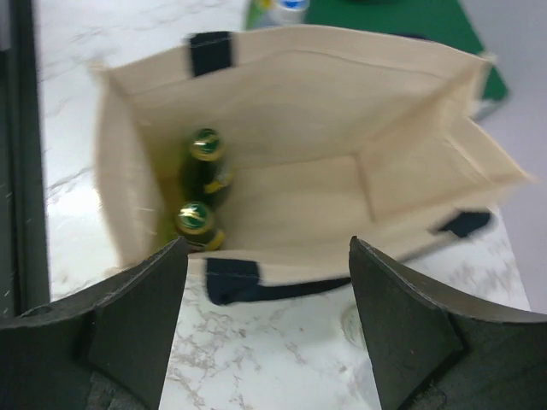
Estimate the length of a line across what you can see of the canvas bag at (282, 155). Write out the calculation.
Physical size: about 30.4 cm
Endpoints: (96, 172), (490, 138)
Size in the image = sqrt((490 - 96)^2 + (172 - 138)^2) = 395 px
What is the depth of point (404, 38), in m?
0.280
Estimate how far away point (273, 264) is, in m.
0.240
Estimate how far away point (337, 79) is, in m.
0.317
